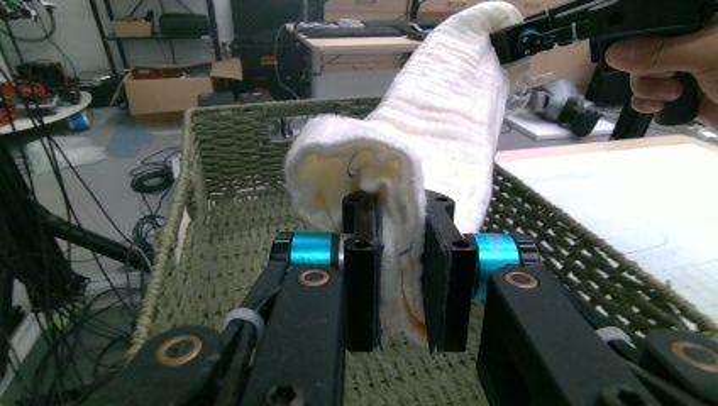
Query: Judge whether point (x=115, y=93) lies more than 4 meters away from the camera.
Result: No.
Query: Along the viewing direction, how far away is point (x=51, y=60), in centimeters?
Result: ~244.1 centimeters.
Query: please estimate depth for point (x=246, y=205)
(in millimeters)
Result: ~445 millimeters.
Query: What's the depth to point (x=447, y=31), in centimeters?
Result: ~26.4 centimeters.
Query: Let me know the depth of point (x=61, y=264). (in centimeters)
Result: ~104.5 centimeters.
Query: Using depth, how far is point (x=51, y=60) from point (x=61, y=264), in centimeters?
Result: ~216.5 centimeters.
